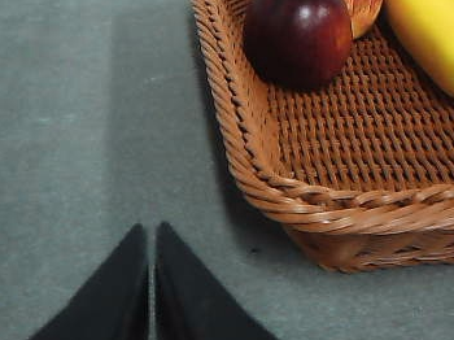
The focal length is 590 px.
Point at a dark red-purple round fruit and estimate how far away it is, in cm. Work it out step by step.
Location: (296, 24)
Edge pixels: (246, 19), (350, 45)
Apparent size = sqrt((350 - 246)^2 + (45 - 19)^2) = 107 px
True size ≈ 6.1 cm
Distance from the camera = focal length * true size / apparent size = 590 * 6.1 / 107 = 33.6 cm
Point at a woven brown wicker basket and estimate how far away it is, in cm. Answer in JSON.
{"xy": [378, 170], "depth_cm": 29.5}
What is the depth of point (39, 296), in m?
0.257
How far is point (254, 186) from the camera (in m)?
0.216
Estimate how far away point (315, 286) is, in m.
0.251
